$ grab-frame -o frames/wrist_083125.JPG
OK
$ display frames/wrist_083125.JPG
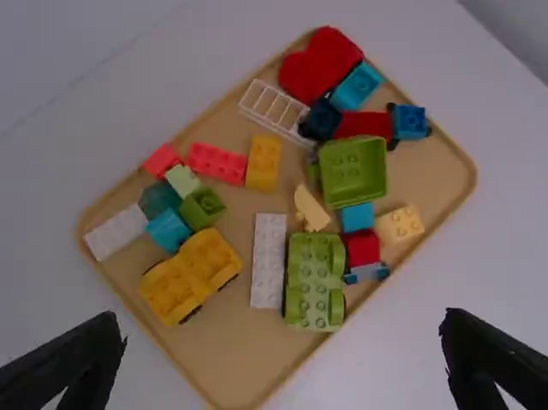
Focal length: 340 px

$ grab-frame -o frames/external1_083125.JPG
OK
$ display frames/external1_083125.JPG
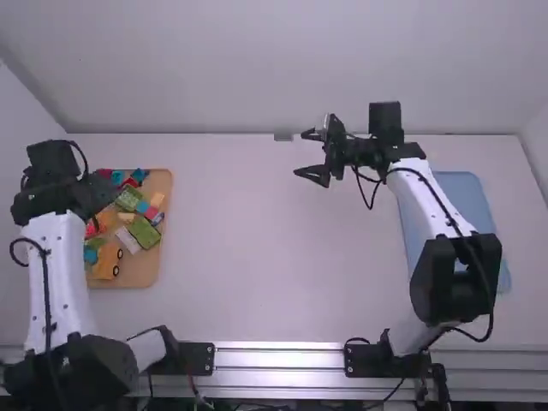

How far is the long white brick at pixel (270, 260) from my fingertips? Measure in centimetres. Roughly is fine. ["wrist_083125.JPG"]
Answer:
roughly 25 centimetres
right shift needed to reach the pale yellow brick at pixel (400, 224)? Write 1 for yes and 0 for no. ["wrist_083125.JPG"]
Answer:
1
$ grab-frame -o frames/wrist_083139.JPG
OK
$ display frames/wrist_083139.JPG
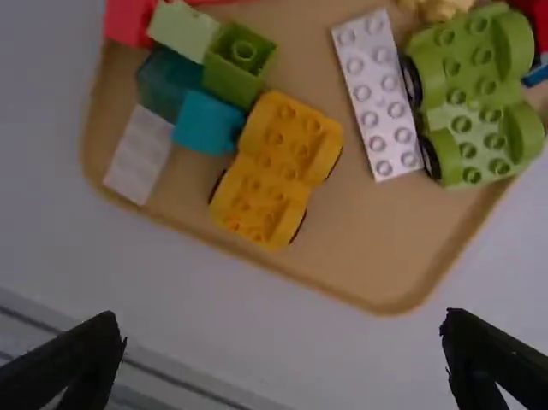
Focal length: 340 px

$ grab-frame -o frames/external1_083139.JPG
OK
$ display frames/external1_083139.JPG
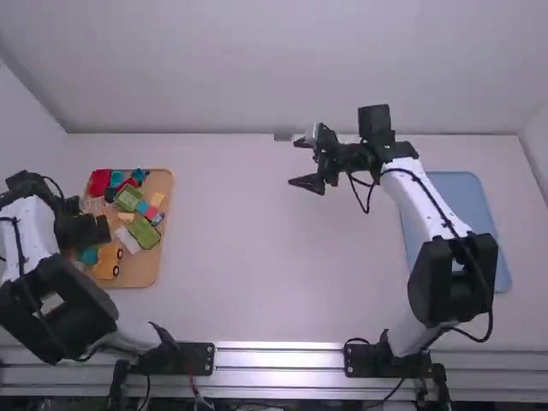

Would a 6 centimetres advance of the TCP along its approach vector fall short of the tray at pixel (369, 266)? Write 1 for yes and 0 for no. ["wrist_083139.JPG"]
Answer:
1
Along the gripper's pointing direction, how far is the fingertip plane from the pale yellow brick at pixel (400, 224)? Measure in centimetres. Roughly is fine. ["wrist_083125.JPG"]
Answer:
roughly 24 centimetres
